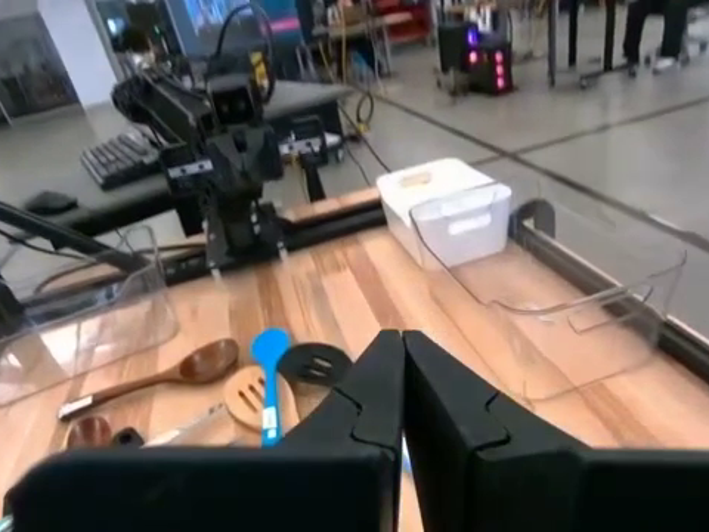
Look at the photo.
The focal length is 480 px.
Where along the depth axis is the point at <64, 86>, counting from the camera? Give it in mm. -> About 5202 mm
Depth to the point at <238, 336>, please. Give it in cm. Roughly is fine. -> About 60 cm
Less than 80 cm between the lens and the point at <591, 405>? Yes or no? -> Yes
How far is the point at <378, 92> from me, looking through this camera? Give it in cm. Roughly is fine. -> About 571 cm
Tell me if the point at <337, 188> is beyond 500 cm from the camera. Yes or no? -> No
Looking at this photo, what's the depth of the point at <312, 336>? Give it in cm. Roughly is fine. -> About 57 cm
